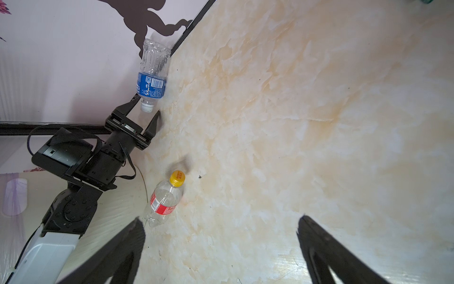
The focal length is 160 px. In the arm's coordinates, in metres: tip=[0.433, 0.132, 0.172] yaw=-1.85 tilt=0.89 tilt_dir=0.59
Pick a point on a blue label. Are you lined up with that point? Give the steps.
Blue label: at (150, 85)
Spot straight below the gripper: (300, 180)
Error right in the picture: about -0.308 m
Error up in the picture: about 0.176 m
Picture right, in the arm's axes = (cos(yaw), sin(yaw)) = (cos(-1.85), sin(-1.85)) = (-0.276, -0.961)
Picture up, in the arm's axes = (-sin(yaw), cos(yaw)) = (0.961, -0.276)
Move = error right * picture right + error up * picture up = -0.308 * (-0.276, -0.961) + 0.176 * (0.961, -0.276) = (0.254, 0.247) m
Goal = tip + move = (0.433, 0.132) + (0.254, 0.247) = (0.687, 0.379) m
Distance to move = sqrt(0.254^2 + 0.247^2) = 0.354 m
Lined up (within 0.02 m)? 0.354 >= 0.02, so no
